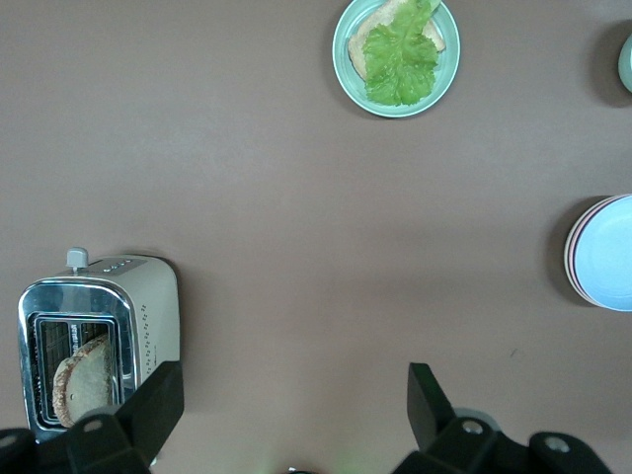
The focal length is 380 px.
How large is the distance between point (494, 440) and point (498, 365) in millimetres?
684

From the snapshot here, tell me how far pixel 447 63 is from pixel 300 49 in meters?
0.236

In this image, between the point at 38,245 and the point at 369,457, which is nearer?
the point at 38,245

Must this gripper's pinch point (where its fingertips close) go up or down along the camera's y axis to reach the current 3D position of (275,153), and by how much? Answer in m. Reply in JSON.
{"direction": "up", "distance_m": 0.207}

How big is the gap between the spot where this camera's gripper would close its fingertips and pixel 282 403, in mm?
587

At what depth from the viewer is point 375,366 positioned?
69.2cm

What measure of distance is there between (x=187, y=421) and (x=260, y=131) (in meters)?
0.537

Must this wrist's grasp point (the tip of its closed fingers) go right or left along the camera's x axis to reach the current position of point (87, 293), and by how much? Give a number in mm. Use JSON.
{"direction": "left", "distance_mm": 290}

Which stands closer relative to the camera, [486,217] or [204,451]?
[486,217]

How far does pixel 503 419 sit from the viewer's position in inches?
28.08

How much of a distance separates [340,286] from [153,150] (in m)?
0.387

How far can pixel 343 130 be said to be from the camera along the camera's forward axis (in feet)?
2.064

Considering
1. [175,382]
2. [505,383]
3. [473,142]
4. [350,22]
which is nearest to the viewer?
[175,382]

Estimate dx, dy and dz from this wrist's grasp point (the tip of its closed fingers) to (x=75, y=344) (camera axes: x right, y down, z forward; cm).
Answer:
(-31.4, 7.5, 34.1)

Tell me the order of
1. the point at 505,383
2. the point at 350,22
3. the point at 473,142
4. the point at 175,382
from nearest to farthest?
the point at 175,382 → the point at 350,22 → the point at 473,142 → the point at 505,383

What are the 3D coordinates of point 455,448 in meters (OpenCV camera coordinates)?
(0.034, 0.052, 0.095)

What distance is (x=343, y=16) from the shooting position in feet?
1.929

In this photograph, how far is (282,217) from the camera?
64.8 centimetres

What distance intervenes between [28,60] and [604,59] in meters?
0.928

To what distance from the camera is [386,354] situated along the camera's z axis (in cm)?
68.8

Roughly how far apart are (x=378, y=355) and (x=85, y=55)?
69.7 cm

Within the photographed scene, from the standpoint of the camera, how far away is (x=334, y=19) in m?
0.604

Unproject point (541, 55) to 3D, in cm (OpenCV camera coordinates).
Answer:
(36.3, -30.3, 61.8)

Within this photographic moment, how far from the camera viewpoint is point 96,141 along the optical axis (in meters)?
0.623

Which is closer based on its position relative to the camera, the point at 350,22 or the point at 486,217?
the point at 350,22

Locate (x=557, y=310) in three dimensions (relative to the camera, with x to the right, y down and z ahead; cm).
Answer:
(43.0, 12.5, 68.4)

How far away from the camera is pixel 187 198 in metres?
0.640
